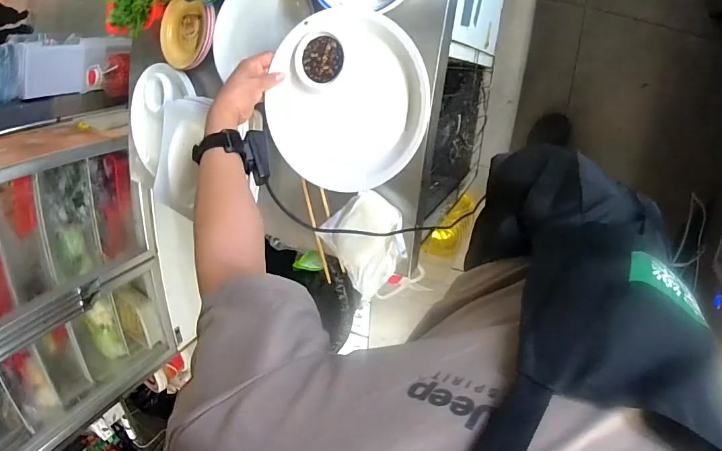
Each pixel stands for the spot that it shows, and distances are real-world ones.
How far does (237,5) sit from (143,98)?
0.34 meters

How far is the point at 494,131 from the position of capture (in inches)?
51.66

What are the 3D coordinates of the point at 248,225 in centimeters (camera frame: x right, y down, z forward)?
(-12.2, 0.3, 43.6)

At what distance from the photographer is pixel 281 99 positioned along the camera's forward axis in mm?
576

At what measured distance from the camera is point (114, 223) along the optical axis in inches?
62.86

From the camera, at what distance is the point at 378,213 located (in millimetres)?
645

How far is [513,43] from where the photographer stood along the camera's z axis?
120.6 cm

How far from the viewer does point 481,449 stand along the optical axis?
17.2 centimetres

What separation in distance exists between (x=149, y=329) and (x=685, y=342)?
7.107 ft

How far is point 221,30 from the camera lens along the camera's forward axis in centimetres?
68.7

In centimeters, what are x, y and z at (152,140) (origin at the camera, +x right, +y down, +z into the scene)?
(-48.6, -16.8, 84.3)

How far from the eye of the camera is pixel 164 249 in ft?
5.78

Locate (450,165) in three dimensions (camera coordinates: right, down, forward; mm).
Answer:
(268, -180, 1213)

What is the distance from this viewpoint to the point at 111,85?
183.2cm
